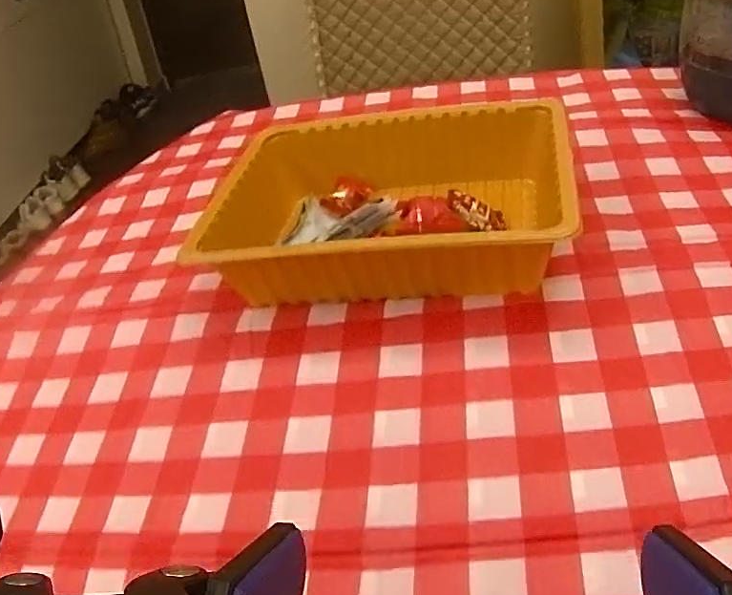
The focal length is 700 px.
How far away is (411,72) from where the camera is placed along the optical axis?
1366mm

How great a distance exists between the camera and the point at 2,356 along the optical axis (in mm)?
563

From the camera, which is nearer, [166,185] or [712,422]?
[712,422]

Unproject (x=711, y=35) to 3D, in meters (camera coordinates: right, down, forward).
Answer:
(0.317, -0.258, 0.590)

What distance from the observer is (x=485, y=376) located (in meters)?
0.433

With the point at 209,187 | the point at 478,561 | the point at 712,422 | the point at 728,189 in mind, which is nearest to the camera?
the point at 478,561

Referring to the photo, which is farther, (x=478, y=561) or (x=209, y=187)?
(x=209, y=187)

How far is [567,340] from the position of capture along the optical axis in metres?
0.442

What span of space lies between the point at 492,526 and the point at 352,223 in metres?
0.261

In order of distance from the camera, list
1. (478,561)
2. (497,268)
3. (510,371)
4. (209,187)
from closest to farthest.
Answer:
(478,561) < (510,371) < (497,268) < (209,187)

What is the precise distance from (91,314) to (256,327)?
0.547ft

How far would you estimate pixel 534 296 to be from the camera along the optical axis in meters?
0.478

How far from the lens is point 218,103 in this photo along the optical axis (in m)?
3.096

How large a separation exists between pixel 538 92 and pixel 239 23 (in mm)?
2793

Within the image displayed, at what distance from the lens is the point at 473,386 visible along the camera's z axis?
0.429m

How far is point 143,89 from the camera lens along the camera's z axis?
126.96 inches

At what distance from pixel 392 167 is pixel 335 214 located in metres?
0.069

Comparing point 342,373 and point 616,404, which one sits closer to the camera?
point 616,404

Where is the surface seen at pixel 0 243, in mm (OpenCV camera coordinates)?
(-1321, -218, 2325)

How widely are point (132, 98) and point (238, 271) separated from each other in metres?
2.962

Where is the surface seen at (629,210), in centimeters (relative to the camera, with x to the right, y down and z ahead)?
(20.8, -7.2, 54.0)

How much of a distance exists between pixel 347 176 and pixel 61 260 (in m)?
0.300

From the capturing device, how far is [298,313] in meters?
0.518
